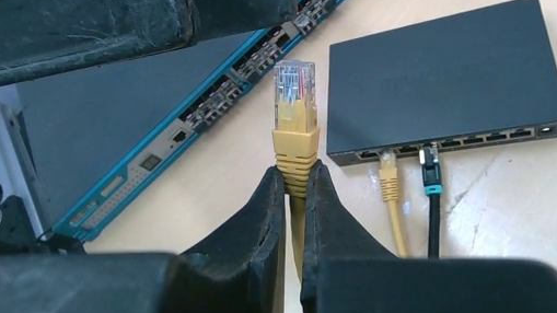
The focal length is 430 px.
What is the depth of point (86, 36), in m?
0.10
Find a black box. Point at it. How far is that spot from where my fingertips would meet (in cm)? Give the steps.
Where the fingertips would meet: at (299, 176), depth: about 14.9 cm
Black box: at (467, 79), depth: about 29.3 cm
Forward = object depth - fingertip depth = 29.3 - 14.9 = 14.4 cm
Right of the fingertips: about 10.9 cm
Down from the fingertips: about -4.7 cm
Straight-line distance = sqrt(forward^2 + right^2 + down^2) = sqrt(14.4^2 + 10.9^2 + (-4.7)^2) = 18.7 cm
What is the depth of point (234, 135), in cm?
39.3
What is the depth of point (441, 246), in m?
0.28
